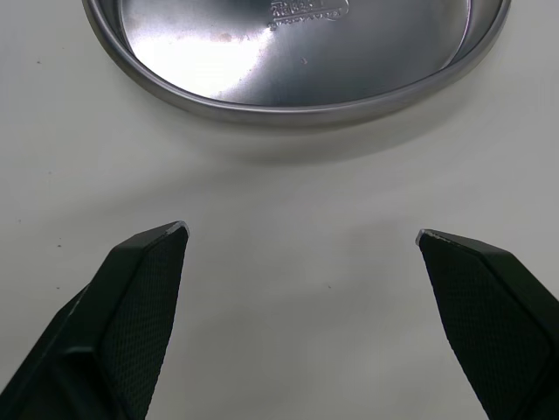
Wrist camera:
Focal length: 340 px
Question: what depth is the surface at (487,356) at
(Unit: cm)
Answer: 7.0 centimeters

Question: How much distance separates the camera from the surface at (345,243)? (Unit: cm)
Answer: 13.7 centimeters

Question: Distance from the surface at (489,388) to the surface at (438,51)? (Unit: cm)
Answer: 14.6 centimeters

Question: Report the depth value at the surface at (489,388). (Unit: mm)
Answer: 70 millimeters

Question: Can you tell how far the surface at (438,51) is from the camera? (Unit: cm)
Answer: 15.9 centimeters

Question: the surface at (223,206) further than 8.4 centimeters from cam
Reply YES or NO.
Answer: YES

